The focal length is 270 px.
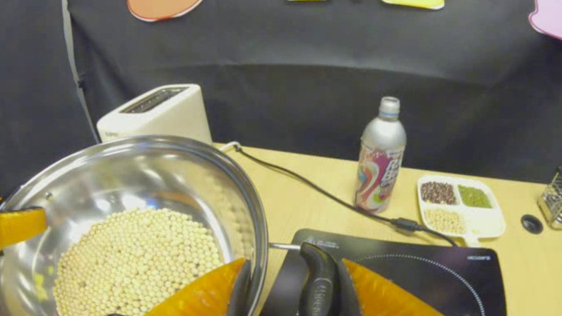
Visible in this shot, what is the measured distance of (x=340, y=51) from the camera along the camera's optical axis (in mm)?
548

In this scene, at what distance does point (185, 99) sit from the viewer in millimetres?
493

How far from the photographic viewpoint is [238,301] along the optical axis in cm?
9.8

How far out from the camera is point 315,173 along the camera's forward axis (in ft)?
1.690

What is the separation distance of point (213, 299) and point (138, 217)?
20.9cm

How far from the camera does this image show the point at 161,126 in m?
0.433

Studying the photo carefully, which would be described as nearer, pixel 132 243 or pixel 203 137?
pixel 132 243

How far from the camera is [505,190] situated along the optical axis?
0.394m

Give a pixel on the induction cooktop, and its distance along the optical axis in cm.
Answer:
[419,273], 24.9 cm

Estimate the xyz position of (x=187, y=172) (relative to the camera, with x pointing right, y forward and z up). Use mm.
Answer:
(-95, 260, -16)

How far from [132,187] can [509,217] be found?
58.5 centimetres

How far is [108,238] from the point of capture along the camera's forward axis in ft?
0.779

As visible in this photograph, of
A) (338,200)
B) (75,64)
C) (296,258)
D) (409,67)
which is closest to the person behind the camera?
(296,258)

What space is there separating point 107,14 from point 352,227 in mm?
953

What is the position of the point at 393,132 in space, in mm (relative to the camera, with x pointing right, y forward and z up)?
(152, 339, 39)

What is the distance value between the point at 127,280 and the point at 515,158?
0.822 m

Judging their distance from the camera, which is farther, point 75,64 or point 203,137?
point 75,64

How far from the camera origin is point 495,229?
12.19 inches
